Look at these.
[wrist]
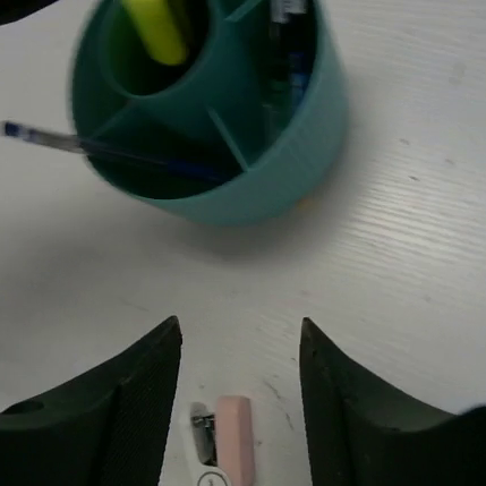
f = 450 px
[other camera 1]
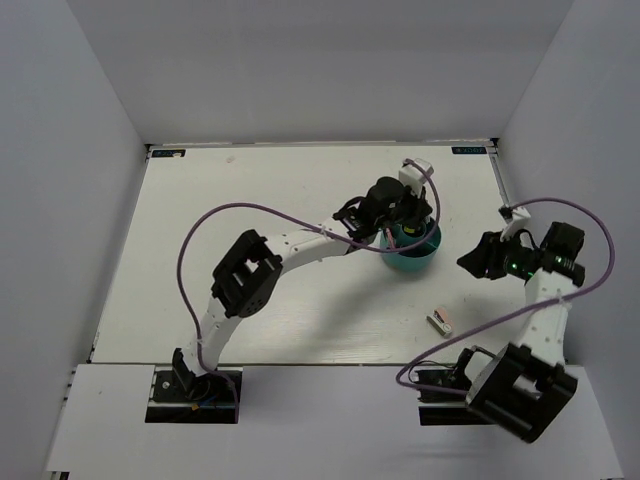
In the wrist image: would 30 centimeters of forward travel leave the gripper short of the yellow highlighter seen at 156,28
nope
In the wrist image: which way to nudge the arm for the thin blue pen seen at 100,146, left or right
Left!
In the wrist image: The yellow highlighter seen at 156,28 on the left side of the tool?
yep
